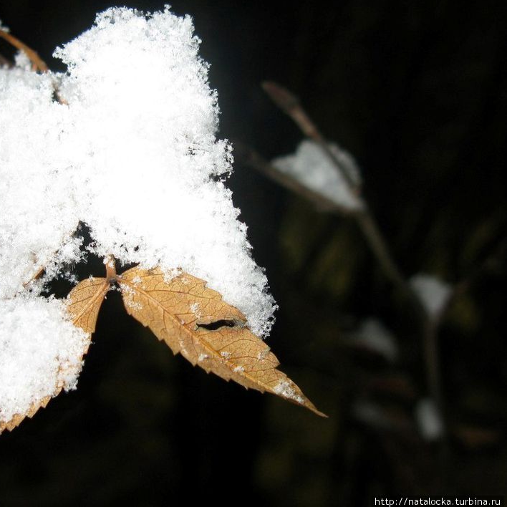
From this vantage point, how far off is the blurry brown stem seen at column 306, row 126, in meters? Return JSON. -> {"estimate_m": 0.193}
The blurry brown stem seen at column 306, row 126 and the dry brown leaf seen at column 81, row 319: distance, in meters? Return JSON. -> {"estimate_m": 0.107}
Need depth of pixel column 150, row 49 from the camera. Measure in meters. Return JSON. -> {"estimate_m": 0.135}
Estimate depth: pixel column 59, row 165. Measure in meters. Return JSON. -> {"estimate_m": 0.133}
